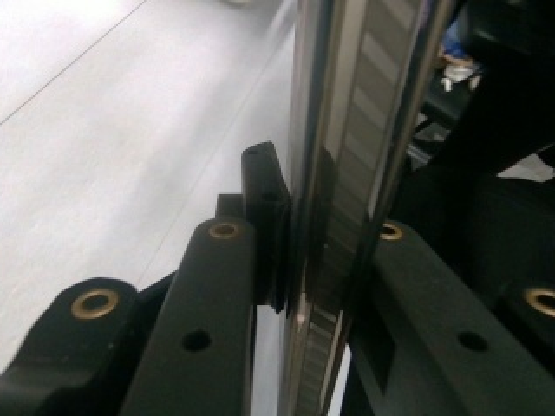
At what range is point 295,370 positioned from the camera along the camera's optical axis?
0.292 feet

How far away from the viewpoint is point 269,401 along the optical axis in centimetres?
16.2

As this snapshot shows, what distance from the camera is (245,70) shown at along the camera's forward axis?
0.257m

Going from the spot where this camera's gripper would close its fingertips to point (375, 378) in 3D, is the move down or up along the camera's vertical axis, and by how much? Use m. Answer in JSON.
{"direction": "down", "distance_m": 0.037}

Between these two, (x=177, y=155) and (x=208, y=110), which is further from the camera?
(x=208, y=110)

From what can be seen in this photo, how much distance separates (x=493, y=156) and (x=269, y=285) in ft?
1.141

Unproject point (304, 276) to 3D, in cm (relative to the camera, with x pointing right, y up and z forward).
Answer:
(0.5, -1.3, 7.4)

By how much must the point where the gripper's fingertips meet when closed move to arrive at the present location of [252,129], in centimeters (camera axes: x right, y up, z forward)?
(-1.5, 4.5, 12.6)

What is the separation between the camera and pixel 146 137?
0.649ft

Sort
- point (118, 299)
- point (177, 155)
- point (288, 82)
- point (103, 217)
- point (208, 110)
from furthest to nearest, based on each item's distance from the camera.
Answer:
point (288, 82), point (208, 110), point (177, 155), point (103, 217), point (118, 299)

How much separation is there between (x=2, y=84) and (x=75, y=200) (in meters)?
0.074

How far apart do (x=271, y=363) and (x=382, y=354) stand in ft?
0.365

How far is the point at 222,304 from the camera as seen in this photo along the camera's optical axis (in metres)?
0.061

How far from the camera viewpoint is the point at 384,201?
6.3cm

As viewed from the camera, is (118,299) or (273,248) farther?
(273,248)

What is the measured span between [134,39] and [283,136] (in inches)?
4.35

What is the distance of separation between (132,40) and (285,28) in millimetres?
127

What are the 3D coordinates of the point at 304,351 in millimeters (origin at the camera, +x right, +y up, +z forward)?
(6, -32, 84)

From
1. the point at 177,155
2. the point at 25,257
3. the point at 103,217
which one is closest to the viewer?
the point at 25,257

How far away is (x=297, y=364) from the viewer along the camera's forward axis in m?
0.088

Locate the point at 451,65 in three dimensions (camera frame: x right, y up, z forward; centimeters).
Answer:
(35.4, 29.2, 78.2)

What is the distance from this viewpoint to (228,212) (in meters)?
0.098

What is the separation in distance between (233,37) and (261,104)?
0.063 metres

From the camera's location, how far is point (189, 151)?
20.5cm

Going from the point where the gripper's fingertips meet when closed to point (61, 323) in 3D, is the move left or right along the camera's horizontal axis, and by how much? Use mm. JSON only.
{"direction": "left", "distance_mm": 34}

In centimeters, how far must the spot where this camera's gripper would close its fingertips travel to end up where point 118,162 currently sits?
11.2

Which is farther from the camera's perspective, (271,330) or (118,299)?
(271,330)
